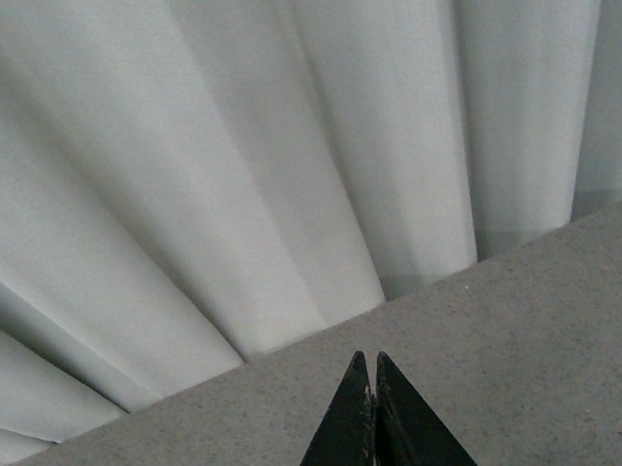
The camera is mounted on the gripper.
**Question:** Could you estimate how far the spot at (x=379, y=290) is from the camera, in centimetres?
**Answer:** 51.2

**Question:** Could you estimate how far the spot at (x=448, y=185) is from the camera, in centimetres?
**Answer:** 43.0

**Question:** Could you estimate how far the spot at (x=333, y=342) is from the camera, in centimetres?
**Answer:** 49.6

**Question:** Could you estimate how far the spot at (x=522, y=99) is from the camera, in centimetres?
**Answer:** 42.1

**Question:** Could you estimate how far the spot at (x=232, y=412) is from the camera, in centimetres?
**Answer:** 47.9

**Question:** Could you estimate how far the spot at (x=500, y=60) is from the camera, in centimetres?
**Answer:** 40.2

